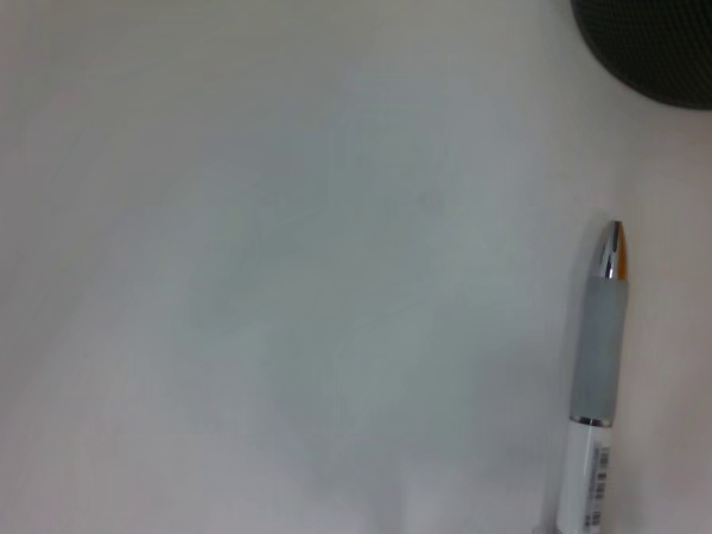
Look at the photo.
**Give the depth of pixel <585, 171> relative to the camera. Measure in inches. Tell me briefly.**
In camera coordinates, pixel <585, 171> has a depth of 8.1 in.

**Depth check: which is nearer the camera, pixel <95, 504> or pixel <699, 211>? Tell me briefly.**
Of pixel <95, 504> and pixel <699, 211>, nearest the camera position is pixel <699, 211>.

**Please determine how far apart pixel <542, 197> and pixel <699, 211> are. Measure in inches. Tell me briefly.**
Taking depth into account, pixel <542, 197> and pixel <699, 211> are 1.7 in apart.

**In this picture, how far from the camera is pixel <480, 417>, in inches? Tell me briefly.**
Pixel <480, 417> lies at roughly 8.2 in from the camera.

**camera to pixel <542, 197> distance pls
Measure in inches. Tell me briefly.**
Looking through the camera, pixel <542, 197> is about 8.2 in away.

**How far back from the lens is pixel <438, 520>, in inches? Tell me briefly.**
Pixel <438, 520> lies at roughly 8.3 in from the camera.

